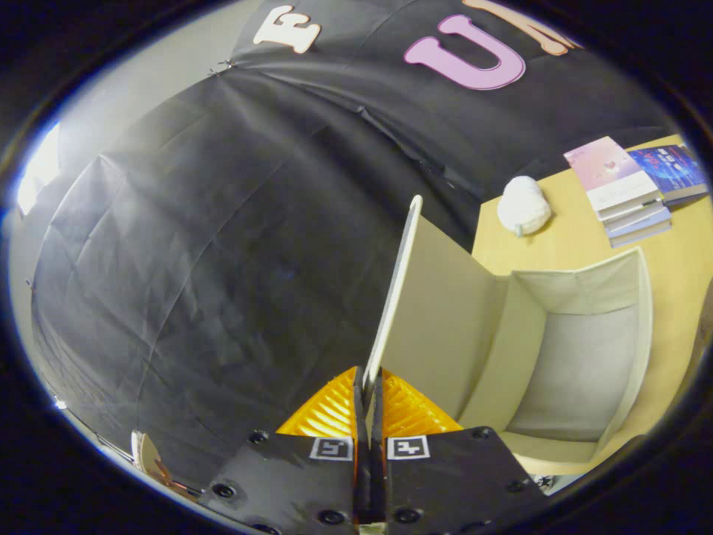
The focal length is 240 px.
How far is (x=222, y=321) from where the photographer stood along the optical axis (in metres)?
0.456

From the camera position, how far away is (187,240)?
45.5 centimetres

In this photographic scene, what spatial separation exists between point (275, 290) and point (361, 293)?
0.209m

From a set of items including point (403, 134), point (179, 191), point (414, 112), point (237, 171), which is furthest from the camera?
point (403, 134)

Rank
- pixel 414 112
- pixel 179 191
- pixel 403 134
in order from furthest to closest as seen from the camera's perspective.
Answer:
pixel 403 134 > pixel 414 112 > pixel 179 191

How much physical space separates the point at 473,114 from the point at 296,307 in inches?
32.12

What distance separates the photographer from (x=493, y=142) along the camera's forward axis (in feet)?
1.985

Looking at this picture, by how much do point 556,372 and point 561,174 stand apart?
59.4cm

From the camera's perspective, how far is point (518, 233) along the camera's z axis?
1.497 feet

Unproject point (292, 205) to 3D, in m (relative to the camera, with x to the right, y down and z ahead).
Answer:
(-0.160, -0.177, 0.573)

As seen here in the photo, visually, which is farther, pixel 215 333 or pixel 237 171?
pixel 237 171

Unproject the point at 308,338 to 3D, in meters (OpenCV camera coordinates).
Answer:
(-0.111, 0.183, 0.524)

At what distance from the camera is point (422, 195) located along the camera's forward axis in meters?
0.761

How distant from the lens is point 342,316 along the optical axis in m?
0.568

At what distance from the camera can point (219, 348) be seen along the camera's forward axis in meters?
0.439

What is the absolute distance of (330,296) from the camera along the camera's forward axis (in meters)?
0.567

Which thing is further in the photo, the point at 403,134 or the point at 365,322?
the point at 403,134

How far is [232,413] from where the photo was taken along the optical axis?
0.408 m

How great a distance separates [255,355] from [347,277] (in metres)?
0.302

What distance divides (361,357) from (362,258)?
28.6 cm

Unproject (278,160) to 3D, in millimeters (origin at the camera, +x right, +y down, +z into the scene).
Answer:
(-216, -334, 579)

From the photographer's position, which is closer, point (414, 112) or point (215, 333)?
point (215, 333)

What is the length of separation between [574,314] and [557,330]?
42 mm
